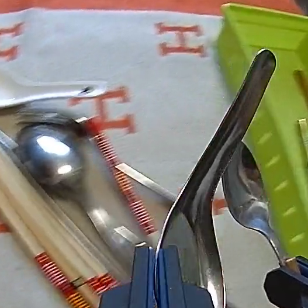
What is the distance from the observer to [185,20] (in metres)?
0.35

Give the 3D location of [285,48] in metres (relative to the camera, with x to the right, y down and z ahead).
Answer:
(0.145, -0.117, 0.364)

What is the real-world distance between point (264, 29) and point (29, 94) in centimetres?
23.6

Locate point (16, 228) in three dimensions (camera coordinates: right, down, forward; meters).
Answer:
(-0.087, 0.047, 0.214)

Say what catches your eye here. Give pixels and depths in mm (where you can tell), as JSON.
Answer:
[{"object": "soup spoon", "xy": [211, 181], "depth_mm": 141}, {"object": "white spoon", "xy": [9, 87], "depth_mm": 256}, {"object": "green tray", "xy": [272, 98]}]

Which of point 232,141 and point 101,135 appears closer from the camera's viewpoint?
point 232,141

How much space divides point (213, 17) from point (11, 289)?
0.32 meters

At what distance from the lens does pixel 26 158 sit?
0.23 meters

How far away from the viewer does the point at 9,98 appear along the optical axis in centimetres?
25.3

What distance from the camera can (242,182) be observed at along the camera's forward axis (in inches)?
6.62

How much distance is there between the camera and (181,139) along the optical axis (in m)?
0.28

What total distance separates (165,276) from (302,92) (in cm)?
29.6

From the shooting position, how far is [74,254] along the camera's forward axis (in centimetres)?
21.3

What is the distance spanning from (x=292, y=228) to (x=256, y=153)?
0.236 feet

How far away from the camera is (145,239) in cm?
23.3

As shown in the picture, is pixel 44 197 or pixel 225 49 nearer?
pixel 44 197

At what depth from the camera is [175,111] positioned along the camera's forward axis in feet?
0.95
